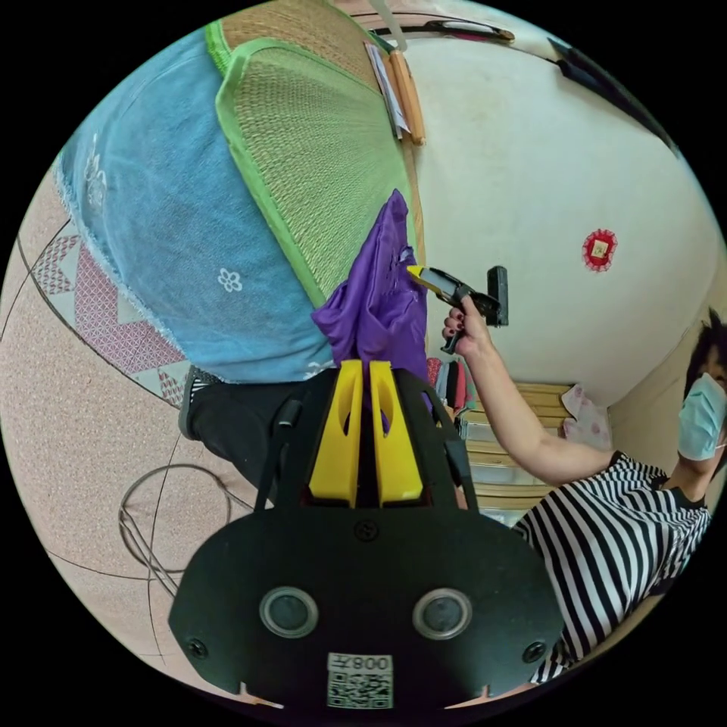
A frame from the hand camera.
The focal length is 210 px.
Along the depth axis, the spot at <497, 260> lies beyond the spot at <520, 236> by nineteen centimetres.
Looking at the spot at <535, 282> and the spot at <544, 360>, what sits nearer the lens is the spot at <535, 282>.
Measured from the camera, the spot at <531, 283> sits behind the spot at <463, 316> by seventy-five centimetres.
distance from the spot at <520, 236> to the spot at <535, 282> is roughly thirty-six centimetres
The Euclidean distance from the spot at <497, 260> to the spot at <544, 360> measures one hundred twenty-four centimetres.
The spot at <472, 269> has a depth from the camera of one hundred twenty centimetres.
